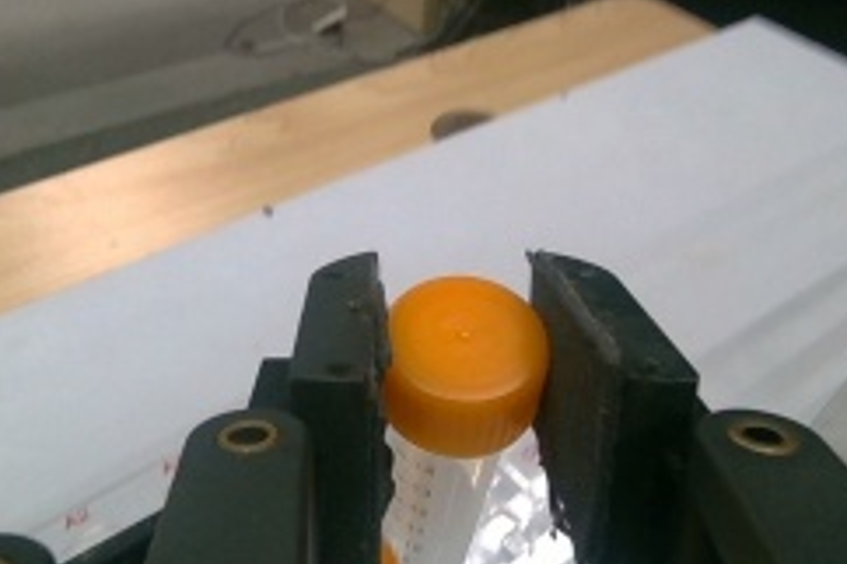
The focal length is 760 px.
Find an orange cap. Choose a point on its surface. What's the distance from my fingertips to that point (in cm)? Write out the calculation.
Where the fingertips would meet: at (445, 322), depth ≈ 11.2 cm
Orange cap: at (463, 383), depth ≈ 9.2 cm
Forward = object depth - fingertip depth = 9.2 - 11.2 = -2.0 cm
Right of the fingertips ≈ 0.1 cm
Down from the fingertips ≈ 0.7 cm
Distance = sqrt(forward^2 + right^2 + down^2) = sqrt((-2.0)^2 + 0.1^2 + 0.7^2) = 2.1 cm
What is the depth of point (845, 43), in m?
1.052
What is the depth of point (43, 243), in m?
0.361
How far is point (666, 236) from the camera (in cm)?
36.4
